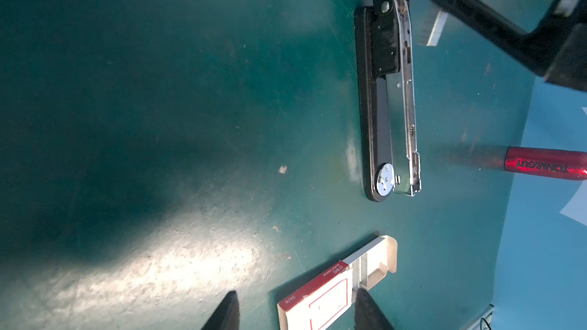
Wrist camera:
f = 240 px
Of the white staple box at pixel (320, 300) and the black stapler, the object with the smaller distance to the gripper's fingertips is the white staple box.
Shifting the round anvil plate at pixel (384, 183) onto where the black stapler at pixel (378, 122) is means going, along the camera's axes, 1 cm to the left, 5 cm up and 2 cm back.
